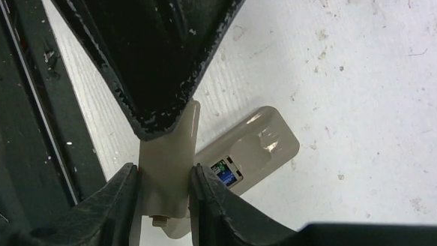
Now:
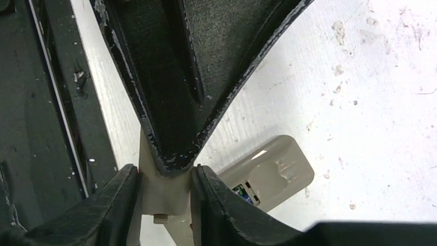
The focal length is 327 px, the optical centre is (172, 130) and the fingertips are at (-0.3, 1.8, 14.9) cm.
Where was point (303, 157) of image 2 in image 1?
[287, 128]
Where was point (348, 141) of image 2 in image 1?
[335, 109]
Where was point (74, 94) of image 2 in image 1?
[46, 75]
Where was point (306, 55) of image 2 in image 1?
[288, 19]
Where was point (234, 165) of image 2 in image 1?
[216, 140]
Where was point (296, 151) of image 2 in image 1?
[280, 123]
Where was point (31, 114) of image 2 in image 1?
[1, 99]
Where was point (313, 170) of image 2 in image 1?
[298, 141]
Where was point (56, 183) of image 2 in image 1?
[33, 169]
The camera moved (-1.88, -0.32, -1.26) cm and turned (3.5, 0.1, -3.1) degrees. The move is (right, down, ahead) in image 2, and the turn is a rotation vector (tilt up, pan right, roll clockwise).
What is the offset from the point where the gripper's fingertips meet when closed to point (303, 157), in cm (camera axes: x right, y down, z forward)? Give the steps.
Match in image 1: (287, 128)
Lens distortion: small
With the camera's turn undone = (287, 128) rotated by (-3.5, -0.1, 3.1) degrees = (286, 154)
Disparity in x = 286 - 303 = -17 px
Pixels from centre = 286 - 172 = 114 px
Depth = (focal length * move right - pixels from centre * move ahead) / disparity = (327 * (-1.88) - 114 * (-1.26)) / (-17) = (-614.76 - (-143.64)) / (-17) = -471.12 / (-17) = 27.7 cm
Right of the camera = (x - centre x) * depth / focal length = (303 - 172) * 27.7 / 327 = 11.1 cm
Down from the camera = (y - centre y) * depth / focal length = (157 - 130) * 27.7 / 327 = 2.3 cm
Offset = (right, down, depth) - fingertips = (11.1, 2.3, 27.7) - (-0.3, 1.8, 14.9) = (11.4, 0.5, 12.8) cm
Between the fingers? no
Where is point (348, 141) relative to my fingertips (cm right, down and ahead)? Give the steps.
Match in image 1: (335, 109)
Lens distortion: small
With the camera's turn undone = (335, 109) rotated by (-3.5, -0.1, 3.1) degrees = (334, 138)
Disparity in x = 334 - 348 = -14 px
Pixels from centre = 334 - 172 = 162 px
Depth = (focal length * move right - pixels from centre * move ahead) / disparity = (327 * (-1.88) - 162 * (-1.26)) / (-14) = (-614.76 - (-204.12)) / (-14) = -410.64 / (-14) = 29.3 cm
Right of the camera ≈ 15.9 cm
Down from the camera ≈ 1.0 cm
Offset = (right, down, depth) - fingertips = (15.9, 1.0, 29.3) - (-0.3, 1.8, 14.9) = (16.2, -0.8, 14.4) cm
Between the fingers? no
